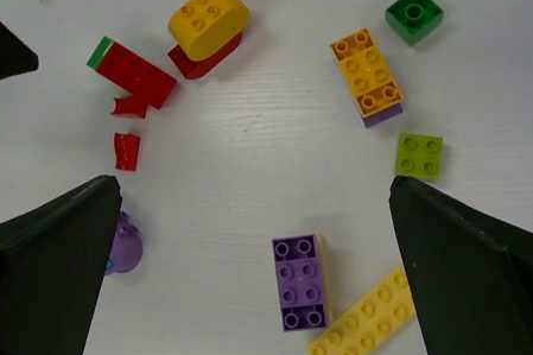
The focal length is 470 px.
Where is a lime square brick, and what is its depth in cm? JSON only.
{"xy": [419, 153], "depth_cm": 33.9}
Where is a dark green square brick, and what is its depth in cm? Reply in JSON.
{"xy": [414, 16], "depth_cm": 36.7}
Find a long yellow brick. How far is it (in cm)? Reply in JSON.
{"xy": [363, 324], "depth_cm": 33.3}
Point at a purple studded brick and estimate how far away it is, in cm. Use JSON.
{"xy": [300, 281], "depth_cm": 32.3}
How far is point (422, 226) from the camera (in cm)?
11.9
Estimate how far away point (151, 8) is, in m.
0.452
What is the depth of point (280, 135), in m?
0.389
